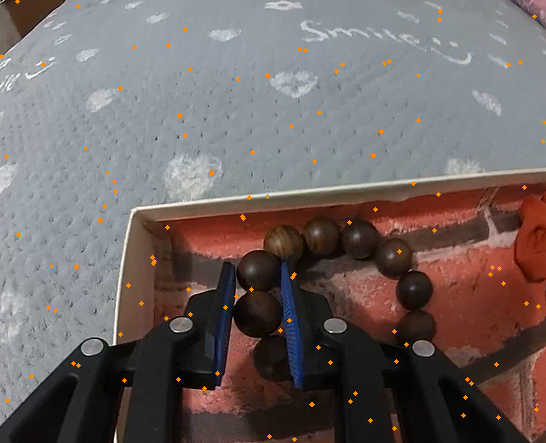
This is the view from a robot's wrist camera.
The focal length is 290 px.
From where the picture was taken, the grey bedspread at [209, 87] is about 23 centimetres away.
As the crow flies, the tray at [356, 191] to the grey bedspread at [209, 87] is 17 centimetres.
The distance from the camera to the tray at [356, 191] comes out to 13 centimetres.
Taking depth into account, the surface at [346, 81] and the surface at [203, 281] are 20 centimetres apart.
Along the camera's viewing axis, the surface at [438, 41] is 29 centimetres out.
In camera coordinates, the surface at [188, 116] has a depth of 21 centimetres.
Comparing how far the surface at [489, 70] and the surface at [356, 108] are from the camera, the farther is the surface at [489, 70].
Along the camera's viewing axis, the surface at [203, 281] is 14 centimetres out.
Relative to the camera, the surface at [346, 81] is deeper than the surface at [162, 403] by 18 centimetres.
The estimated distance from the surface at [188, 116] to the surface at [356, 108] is 13 centimetres.
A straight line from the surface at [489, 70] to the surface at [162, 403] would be 43 centimetres long.
